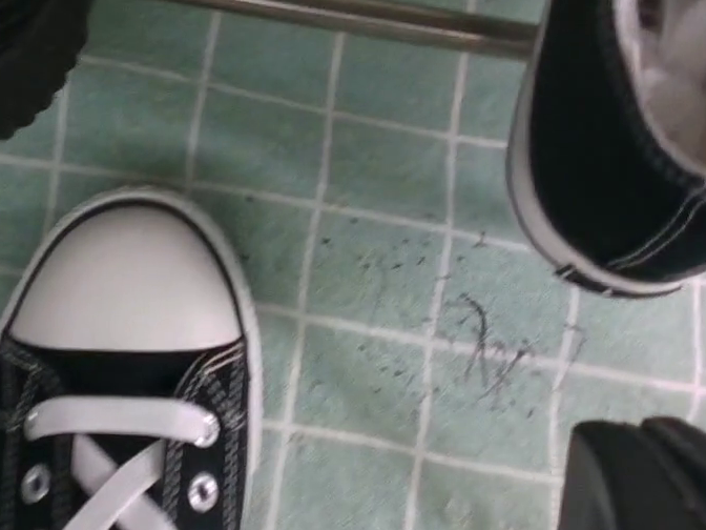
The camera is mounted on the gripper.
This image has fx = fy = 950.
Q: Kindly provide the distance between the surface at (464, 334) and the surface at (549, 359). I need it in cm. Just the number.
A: 3.1
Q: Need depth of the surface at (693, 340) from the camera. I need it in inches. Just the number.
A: 14.0
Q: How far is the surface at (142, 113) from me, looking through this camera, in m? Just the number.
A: 0.334
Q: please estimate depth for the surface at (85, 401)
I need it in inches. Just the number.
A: 10.1
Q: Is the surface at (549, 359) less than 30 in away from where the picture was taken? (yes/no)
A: yes
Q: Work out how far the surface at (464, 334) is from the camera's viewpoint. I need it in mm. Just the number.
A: 341
